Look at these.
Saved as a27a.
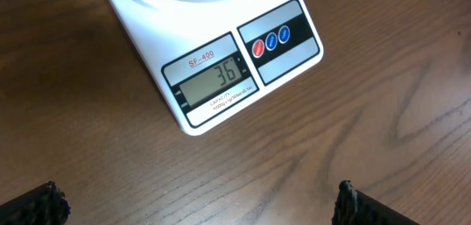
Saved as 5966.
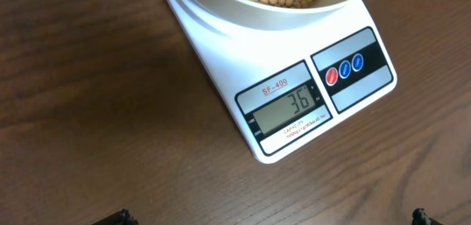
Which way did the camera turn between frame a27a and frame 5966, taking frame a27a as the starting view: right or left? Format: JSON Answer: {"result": "left"}
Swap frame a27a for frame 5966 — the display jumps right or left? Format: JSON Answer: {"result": "right"}
